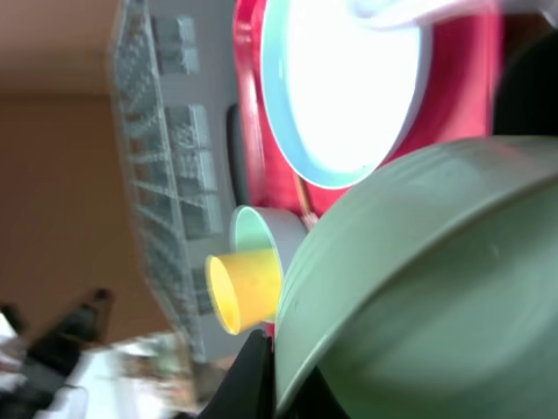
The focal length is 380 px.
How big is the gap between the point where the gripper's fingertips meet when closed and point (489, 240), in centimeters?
8.3

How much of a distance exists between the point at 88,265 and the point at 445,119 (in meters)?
0.942

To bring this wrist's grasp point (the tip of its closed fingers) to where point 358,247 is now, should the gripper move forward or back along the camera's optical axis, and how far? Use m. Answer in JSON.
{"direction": "back", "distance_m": 0.017}

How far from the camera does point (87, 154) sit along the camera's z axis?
94.6 cm

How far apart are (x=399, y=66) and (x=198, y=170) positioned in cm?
27.4

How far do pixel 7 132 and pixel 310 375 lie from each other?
106.7 cm

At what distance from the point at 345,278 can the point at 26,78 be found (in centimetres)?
105.8

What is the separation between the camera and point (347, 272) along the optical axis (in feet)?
0.243

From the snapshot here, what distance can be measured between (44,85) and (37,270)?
454mm

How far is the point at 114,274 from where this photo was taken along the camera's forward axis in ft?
3.152

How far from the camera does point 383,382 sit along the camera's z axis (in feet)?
0.437

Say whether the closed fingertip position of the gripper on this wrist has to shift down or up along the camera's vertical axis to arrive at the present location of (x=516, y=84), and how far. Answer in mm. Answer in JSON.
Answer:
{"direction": "up", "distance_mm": 84}

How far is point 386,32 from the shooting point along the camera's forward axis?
0.229 meters

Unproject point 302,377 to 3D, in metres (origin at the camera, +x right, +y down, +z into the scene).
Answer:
(0.004, 0.029, 0.065)

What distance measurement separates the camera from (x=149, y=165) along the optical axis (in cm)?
73.5

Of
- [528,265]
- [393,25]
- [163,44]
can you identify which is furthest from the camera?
[163,44]

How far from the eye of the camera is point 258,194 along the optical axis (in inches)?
17.57

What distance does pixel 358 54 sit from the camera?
10.19 inches

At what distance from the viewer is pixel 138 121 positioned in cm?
74.8

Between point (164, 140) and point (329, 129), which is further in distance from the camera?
point (164, 140)

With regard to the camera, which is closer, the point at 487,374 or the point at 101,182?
the point at 487,374

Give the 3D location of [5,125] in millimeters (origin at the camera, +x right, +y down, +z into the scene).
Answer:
(-653, -201, 882)

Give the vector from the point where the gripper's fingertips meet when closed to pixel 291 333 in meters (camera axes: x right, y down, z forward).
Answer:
(0.004, -0.010, -0.019)

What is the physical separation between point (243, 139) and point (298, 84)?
125mm

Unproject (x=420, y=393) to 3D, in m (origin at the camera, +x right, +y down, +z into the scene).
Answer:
(0.050, 0.065, 0.133)

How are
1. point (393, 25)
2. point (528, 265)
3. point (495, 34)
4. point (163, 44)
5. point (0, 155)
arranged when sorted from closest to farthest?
point (528, 265) → point (495, 34) → point (393, 25) → point (163, 44) → point (0, 155)

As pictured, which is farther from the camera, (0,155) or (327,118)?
(0,155)
